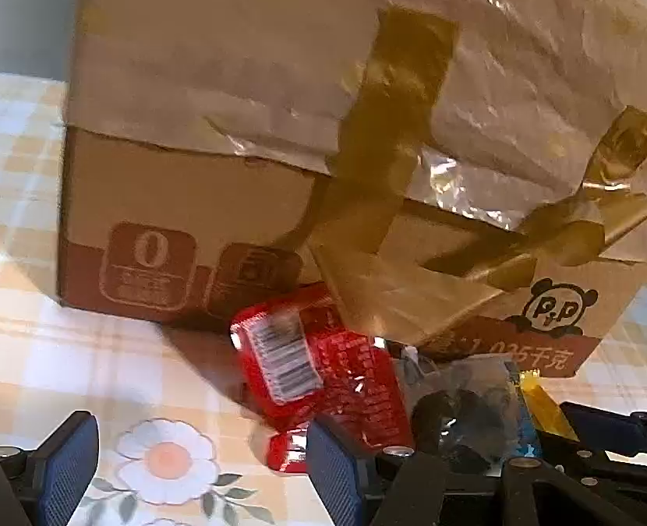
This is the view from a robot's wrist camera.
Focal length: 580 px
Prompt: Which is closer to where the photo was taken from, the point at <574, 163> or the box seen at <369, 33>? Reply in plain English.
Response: Between the point at <574, 163> and the box seen at <369, 33>, the one that comes first in depth is the box seen at <369, 33>.

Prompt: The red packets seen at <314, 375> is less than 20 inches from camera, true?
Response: yes

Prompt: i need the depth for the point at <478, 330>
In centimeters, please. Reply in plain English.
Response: The point at <478, 330> appears at a camera distance of 28.1 centimeters.

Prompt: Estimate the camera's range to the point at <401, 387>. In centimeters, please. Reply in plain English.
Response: Seen from the camera, the point at <401, 387> lies at a depth of 25.7 centimeters.

